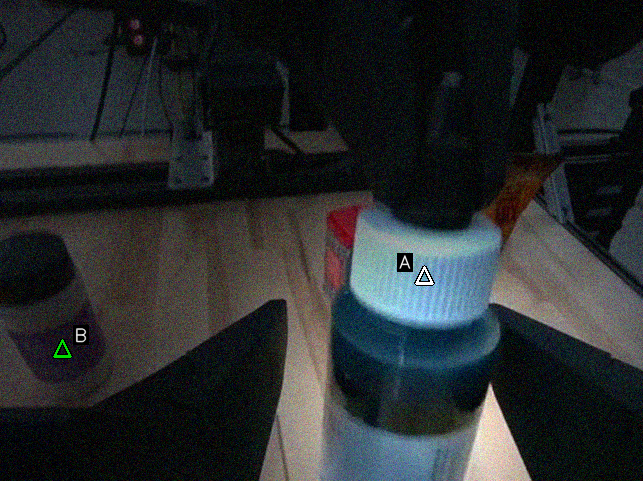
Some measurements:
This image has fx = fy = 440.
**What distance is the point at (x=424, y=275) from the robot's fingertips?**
3.6 cm.

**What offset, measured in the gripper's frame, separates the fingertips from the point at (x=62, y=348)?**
18.6 cm left, 9.8 cm down, 13.3 cm forward.

